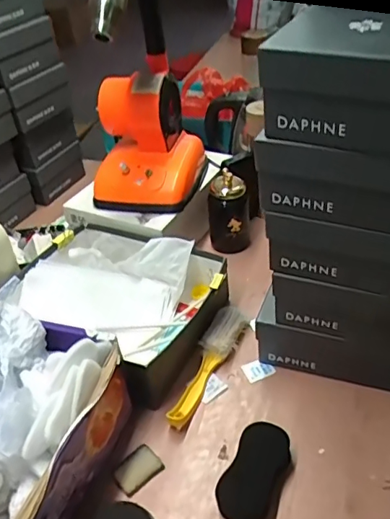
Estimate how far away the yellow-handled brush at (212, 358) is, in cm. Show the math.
Edge pixels: (239, 309), (169, 424)
Real span across the view: about 20.5 cm
Span in pixels = sqrt((239 - 169)^2 + (424 - 309)^2) = 135 px
Focal length: about 520 px
Depth = focal length * real span / span in pixels = 520 * 20.5 / 135 = 79.0 cm
